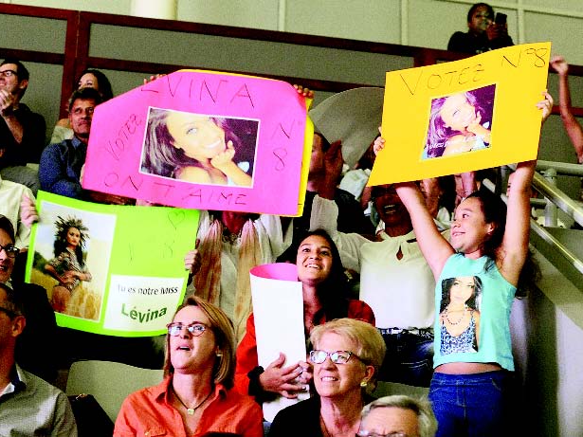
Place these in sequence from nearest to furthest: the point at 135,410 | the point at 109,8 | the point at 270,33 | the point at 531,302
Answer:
the point at 135,410 < the point at 531,302 < the point at 270,33 < the point at 109,8

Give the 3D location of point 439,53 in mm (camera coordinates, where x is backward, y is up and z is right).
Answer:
(-4850, 952, 853)

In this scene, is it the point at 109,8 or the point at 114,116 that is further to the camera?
the point at 109,8

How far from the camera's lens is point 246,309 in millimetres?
3107

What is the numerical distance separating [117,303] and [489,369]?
1.28 metres

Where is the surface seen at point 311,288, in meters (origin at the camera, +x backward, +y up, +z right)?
(-2.78, -0.23, 0.07)

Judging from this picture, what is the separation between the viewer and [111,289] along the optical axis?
2.93 metres

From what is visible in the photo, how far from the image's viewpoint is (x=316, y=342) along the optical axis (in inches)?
93.5

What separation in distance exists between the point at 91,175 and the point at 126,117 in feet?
0.85

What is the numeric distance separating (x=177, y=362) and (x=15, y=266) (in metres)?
0.97

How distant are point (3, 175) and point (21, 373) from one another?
1.28 meters

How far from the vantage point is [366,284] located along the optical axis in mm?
3092

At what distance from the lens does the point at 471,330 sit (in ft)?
8.06

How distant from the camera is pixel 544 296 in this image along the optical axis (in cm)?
269

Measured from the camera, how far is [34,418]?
2.39 meters

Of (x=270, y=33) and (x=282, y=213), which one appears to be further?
(x=270, y=33)

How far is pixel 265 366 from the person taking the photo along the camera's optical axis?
8.67 feet

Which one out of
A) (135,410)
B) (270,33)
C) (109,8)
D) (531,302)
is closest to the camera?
(135,410)

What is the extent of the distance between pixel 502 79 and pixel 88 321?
5.30ft

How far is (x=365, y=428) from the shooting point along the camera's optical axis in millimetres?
1957

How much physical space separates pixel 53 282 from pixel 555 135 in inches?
127

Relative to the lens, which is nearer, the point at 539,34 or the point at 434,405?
the point at 434,405

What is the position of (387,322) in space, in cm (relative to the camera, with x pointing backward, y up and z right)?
(-299, -37, 34)
